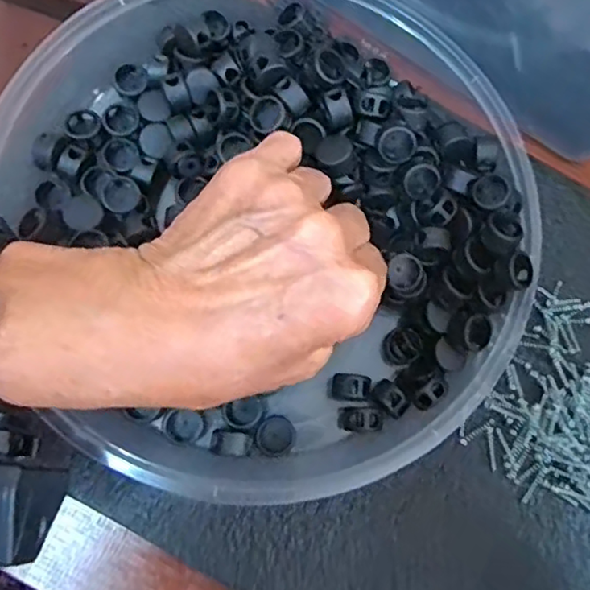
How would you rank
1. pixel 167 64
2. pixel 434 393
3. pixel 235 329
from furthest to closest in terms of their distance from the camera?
1. pixel 167 64
2. pixel 434 393
3. pixel 235 329

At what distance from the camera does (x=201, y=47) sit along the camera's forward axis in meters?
0.276

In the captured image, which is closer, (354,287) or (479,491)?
(354,287)

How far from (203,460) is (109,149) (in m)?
0.149

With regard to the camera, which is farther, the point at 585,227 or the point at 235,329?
the point at 585,227

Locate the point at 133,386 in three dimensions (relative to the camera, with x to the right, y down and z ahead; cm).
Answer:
(-4.9, 2.8, 18.8)

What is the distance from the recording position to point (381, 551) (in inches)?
10.46

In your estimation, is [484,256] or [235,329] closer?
[235,329]

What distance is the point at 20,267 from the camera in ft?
0.642

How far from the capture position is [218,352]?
0.191 metres

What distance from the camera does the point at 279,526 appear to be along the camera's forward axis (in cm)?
26.5

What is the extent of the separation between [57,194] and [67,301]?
10.5 centimetres

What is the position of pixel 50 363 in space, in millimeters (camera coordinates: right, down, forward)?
(-71, 20, 182)

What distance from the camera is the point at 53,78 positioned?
27.1 cm

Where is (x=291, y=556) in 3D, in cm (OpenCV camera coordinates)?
(-0.1, 11.2, 26.3)

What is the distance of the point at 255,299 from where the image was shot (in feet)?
0.630

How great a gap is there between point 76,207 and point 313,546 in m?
0.179

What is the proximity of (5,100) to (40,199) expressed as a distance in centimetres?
4.3

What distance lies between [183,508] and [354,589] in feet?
0.267

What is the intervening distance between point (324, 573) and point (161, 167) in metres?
0.194

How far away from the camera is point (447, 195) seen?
0.254m

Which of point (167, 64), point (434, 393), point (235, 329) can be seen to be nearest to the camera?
point (235, 329)

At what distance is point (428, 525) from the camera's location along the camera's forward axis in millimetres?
269
